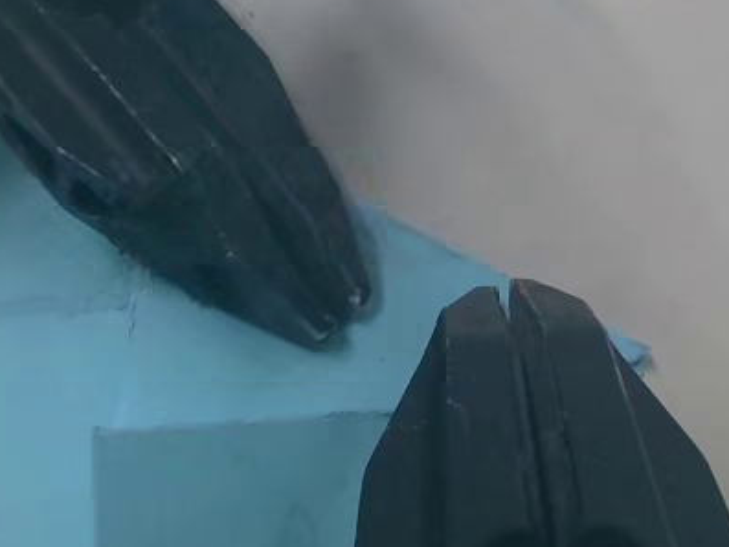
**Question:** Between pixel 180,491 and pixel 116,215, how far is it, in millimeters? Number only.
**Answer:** 36

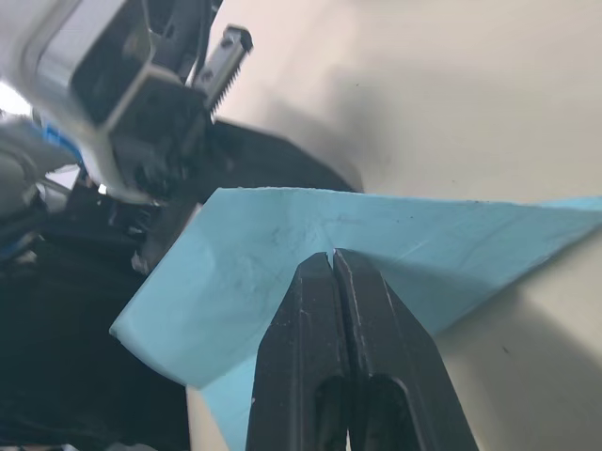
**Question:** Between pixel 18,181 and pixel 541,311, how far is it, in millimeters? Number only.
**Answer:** 329

